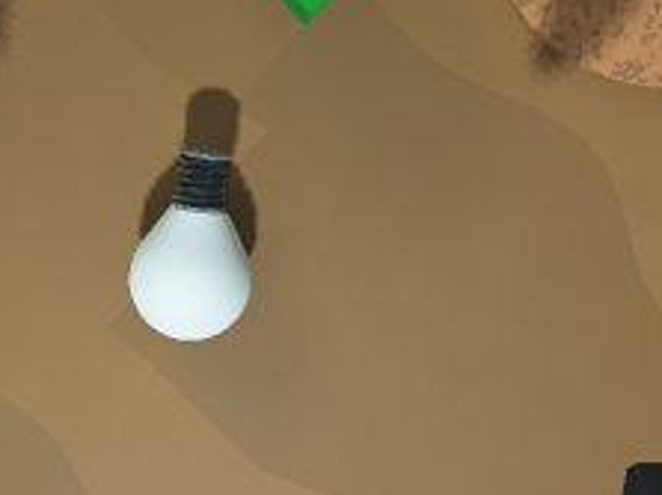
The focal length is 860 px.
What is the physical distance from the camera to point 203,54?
191mm

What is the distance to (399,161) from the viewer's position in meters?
0.199

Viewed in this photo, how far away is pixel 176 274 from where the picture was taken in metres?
0.173

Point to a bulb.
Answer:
(194, 256)

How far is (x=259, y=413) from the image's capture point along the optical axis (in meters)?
0.209

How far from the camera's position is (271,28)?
0.191 m
